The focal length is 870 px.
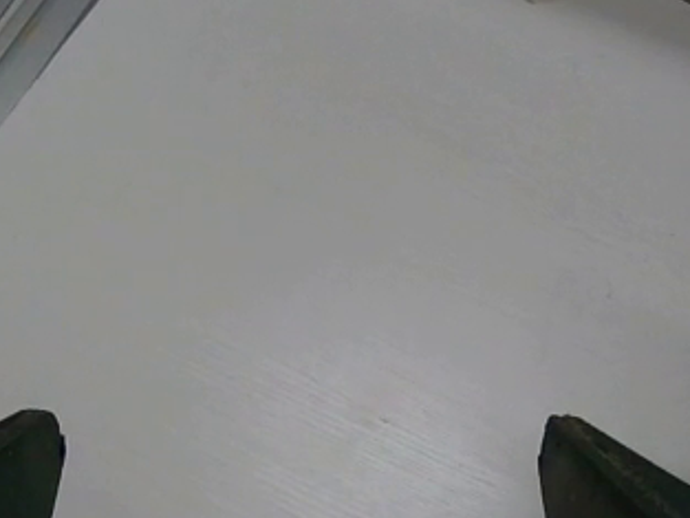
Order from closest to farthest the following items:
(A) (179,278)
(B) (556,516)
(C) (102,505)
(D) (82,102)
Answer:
(B) (556,516) → (C) (102,505) → (A) (179,278) → (D) (82,102)

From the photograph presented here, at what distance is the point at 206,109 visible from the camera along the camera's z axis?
580mm

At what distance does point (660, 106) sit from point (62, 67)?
0.412 meters

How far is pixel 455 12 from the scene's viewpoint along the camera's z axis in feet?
2.095

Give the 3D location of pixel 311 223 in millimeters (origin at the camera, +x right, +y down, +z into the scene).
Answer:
(-21, -22, 553)

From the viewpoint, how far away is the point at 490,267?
1.814ft

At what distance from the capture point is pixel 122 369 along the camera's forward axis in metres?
0.497

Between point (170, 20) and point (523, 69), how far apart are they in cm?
24.8

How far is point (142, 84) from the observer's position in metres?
0.583

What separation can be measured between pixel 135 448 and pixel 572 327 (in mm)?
274

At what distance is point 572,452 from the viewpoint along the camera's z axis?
129mm

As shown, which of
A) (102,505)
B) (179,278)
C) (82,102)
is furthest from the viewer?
(82,102)

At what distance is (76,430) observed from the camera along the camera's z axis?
1.572ft

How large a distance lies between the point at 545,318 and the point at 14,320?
12.67 inches

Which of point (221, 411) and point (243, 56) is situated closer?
point (221, 411)

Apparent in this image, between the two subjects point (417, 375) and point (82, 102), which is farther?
point (82, 102)

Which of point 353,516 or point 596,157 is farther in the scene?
point 596,157

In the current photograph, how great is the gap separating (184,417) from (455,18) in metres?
0.345

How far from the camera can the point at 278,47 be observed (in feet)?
1.995

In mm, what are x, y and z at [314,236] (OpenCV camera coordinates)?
(-20, -13, 549)

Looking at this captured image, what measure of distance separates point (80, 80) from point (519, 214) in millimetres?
302

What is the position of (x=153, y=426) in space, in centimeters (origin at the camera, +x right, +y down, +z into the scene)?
(-10.9, 9.5, 48.5)

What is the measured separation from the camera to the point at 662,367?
0.536 metres
